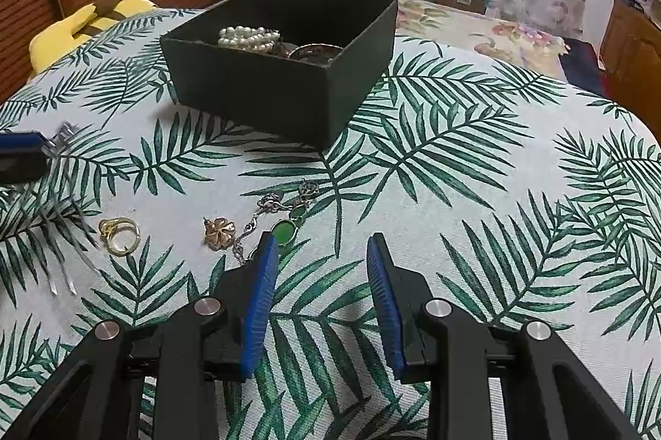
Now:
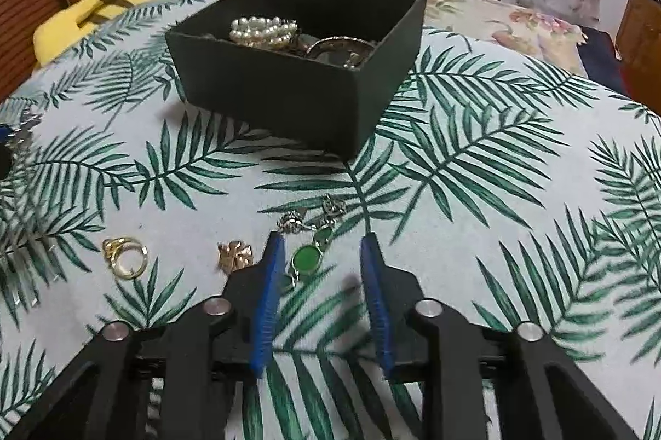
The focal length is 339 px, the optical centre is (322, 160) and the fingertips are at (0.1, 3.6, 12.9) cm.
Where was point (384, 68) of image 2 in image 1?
[355, 69]
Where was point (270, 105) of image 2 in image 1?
[254, 104]
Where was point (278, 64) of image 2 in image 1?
[262, 65]
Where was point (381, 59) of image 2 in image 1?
[351, 60]
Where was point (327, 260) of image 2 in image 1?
[301, 235]
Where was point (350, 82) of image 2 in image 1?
[323, 80]
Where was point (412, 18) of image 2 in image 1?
[382, 25]
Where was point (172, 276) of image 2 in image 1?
[162, 251]
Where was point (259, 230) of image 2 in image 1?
[241, 209]
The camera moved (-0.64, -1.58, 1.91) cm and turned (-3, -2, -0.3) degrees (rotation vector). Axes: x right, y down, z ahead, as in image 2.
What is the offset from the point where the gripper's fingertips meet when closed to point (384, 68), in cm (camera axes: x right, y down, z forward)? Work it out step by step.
Same point in image 1: (355, 69)
Lens distortion: small
With the camera's turn undone = (355, 69) rotated by (3, 2, 0.3) degrees = (368, 49)
Parallax in y = 49 - 68 = -19 px
Pixels from centre = 49 - 160 = -111 px
Depth = (focal length * move down - pixels from centre * move ahead) / parallax = (339 * (-1.58) - (-111) * 1.91) / (-19) = (-535.62 - (-212.01)) / (-19) = -323.61 / (-19) = 17.0 cm
Right of the camera ~ 3.2 cm
Down from the camera ~ -4.8 cm
From the fingertips = (right, down, depth) - fingertips = (3.2, -4.8, 17.0) - (0.1, 3.6, 12.9) = (3.1, -8.4, 4.1) cm
Between the fingers? no
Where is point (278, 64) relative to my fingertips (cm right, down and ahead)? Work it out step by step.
Same point in image 1: (262, 65)
Lens distortion: too large to triangulate
Estimated depth ~ 15.3 cm
Right of the camera ~ -2.1 cm
Down from the camera ~ -4.5 cm
From the fingertips = (right, down, depth) - fingertips = (-2.1, -4.5, 15.3) - (0.1, 3.6, 12.9) = (-2.2, -8.1, 2.4) cm
Between the fingers? no
